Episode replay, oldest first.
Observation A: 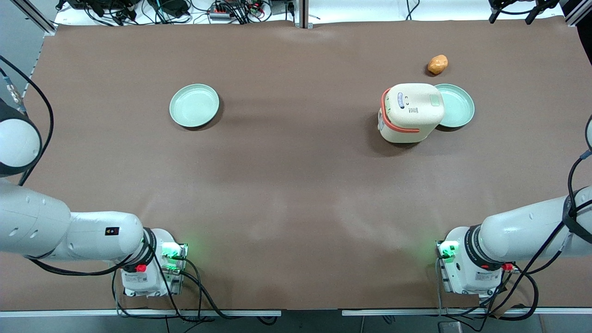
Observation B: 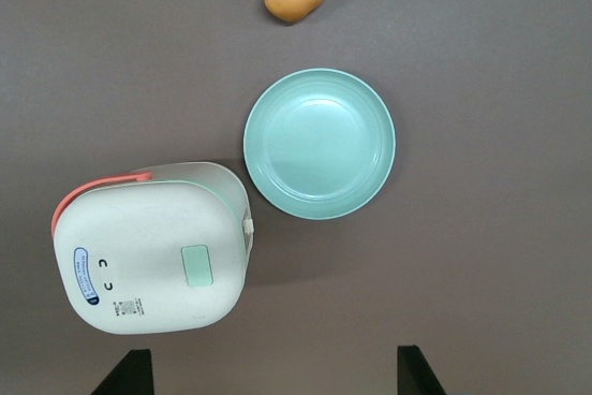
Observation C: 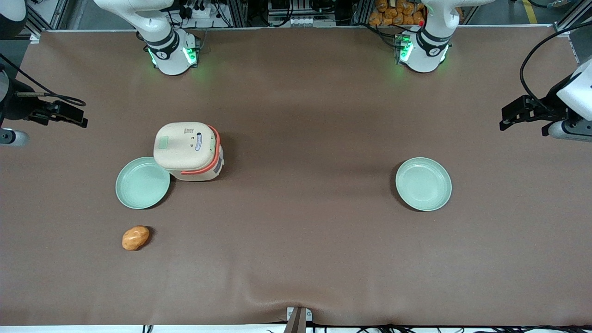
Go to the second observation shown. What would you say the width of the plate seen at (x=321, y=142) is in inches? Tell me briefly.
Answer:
Close to 8.0 inches.
